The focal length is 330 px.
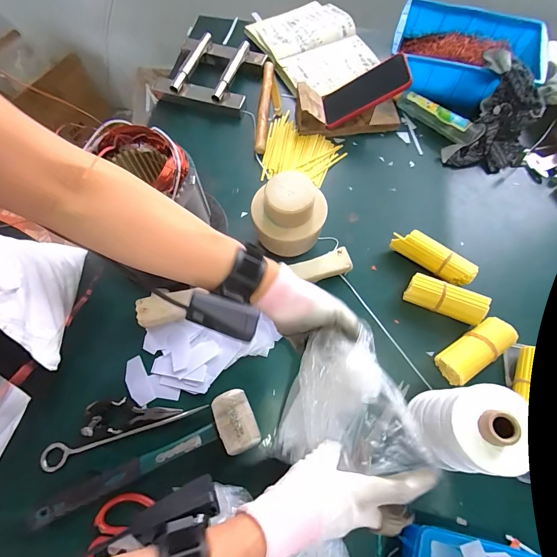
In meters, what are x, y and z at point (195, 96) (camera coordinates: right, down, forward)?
(-0.168, -0.368, 0.665)

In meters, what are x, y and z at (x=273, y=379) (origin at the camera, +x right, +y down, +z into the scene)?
(-0.008, 0.149, 0.483)

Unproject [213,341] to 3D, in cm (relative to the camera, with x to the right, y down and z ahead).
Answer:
(-9.5, 9.3, 48.4)

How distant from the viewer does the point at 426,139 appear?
0.659m

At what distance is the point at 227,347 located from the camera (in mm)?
480

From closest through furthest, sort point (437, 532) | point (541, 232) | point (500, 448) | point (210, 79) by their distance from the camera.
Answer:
1. point (500, 448)
2. point (437, 532)
3. point (541, 232)
4. point (210, 79)

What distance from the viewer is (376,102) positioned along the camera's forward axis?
605 millimetres

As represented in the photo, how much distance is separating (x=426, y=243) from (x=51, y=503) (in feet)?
2.031

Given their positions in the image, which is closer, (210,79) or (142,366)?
(142,366)

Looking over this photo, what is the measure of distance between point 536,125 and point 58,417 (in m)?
0.947

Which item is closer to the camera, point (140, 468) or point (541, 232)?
point (140, 468)

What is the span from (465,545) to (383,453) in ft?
0.374

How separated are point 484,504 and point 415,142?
1.986ft

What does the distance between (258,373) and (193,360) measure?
0.098m

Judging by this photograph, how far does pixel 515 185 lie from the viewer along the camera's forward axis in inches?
24.55

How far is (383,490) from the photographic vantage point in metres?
0.299

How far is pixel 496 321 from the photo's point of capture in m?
0.471

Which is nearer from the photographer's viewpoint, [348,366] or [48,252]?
[348,366]

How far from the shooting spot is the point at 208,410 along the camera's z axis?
445 millimetres

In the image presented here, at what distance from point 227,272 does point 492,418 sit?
0.923ft

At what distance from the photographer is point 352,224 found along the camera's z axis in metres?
0.579

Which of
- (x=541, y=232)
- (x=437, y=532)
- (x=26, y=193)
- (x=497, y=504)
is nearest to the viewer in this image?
(x=26, y=193)

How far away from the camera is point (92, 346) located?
521 millimetres
